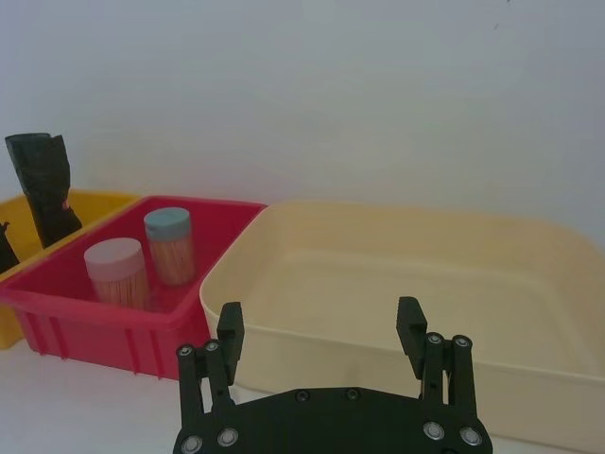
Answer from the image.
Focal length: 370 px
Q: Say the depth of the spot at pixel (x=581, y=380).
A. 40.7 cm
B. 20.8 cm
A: B. 20.8 cm
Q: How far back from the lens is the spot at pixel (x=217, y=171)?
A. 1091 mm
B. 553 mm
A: B. 553 mm
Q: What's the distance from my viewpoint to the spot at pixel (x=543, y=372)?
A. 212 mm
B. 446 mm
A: A. 212 mm
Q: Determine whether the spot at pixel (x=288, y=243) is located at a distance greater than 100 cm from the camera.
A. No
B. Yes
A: A. No
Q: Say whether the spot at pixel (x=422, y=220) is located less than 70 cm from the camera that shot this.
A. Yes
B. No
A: A. Yes
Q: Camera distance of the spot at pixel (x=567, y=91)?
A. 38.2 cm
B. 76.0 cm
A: A. 38.2 cm
